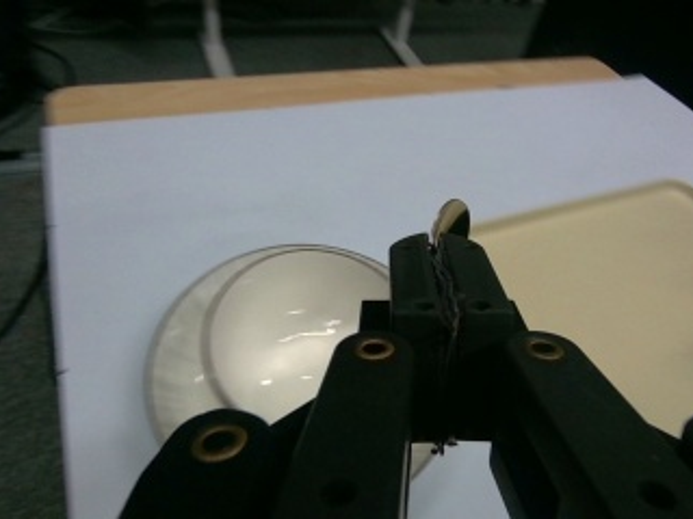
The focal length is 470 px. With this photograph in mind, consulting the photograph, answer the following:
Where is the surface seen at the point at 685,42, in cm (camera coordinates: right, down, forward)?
(77.9, -50.2, 100.9)

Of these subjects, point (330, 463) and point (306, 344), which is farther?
point (306, 344)

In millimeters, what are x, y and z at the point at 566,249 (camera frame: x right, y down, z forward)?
(204, -9, 421)

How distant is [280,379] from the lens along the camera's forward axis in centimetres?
25.3

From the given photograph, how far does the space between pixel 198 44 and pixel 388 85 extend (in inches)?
59.43

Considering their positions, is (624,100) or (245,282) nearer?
(245,282)

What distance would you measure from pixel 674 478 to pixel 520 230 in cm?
40.7

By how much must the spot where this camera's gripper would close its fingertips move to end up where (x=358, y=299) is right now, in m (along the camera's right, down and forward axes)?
(-0.012, 0.017, 0.173)

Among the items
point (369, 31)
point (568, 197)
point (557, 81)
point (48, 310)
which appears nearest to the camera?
point (568, 197)

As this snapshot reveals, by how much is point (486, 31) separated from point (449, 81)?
1.965m

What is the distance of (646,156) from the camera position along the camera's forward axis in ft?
1.814

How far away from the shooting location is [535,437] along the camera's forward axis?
2.40 inches

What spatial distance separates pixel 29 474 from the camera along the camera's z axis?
2.899 feet

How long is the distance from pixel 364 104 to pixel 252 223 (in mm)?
228

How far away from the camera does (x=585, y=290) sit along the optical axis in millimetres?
391

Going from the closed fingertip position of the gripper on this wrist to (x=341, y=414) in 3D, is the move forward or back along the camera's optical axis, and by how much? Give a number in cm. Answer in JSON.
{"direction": "back", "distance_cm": 5.2}

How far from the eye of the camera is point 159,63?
1.726 m

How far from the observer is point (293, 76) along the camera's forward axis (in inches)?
23.21

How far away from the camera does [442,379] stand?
8.2cm

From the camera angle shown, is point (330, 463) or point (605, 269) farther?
point (605, 269)

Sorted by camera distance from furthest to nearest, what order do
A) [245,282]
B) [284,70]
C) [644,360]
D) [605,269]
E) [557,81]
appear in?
[284,70] > [557,81] > [605,269] > [644,360] > [245,282]

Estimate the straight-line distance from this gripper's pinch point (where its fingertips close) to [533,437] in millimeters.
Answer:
53

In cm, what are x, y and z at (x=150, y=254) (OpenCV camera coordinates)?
(-14.5, -0.4, 36.2)

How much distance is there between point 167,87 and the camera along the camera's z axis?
53.8 centimetres

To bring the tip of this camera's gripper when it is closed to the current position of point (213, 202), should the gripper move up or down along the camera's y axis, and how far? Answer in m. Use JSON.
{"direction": "up", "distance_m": 0.056}

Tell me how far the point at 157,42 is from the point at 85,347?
5.976 ft

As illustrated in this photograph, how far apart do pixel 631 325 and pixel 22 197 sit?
1434 mm
